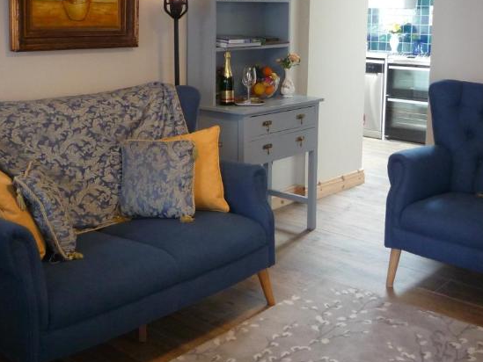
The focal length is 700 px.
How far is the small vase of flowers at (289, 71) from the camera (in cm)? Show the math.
Opposite edges: (291, 51), (284, 97)
Real size ≈ 29.7 cm
Size in pixels = √((291 - 284)² + (97 - 51)²) = 47 px
Distance = focal length · real size / size in pixels = 700 · 29.7 / 47 = 442.3 cm
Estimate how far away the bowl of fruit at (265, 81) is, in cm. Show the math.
Opposite edges: (263, 65), (263, 100)
Real size ≈ 21.6 cm
Size in pixels = 100 - 65 = 35 px
Distance = focal length · real size / size in pixels = 700 · 21.6 / 35 = 432.0 cm
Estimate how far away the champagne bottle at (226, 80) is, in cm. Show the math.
Opposite edges: (225, 50), (227, 105)
Real size ≈ 32.2 cm
Size in pixels = √((227 - 225)² + (105 - 50)²) = 55 px
Distance = focal length · real size / size in pixels = 700 · 32.2 / 55 = 409.8 cm
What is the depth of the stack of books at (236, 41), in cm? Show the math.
Opposite edges: (216, 42), (263, 42)
Real size ≈ 28.5 cm
Size in pixels = 263 - 216 = 47 px
Distance = focal length · real size / size in pixels = 700 · 28.5 / 47 = 424.5 cm
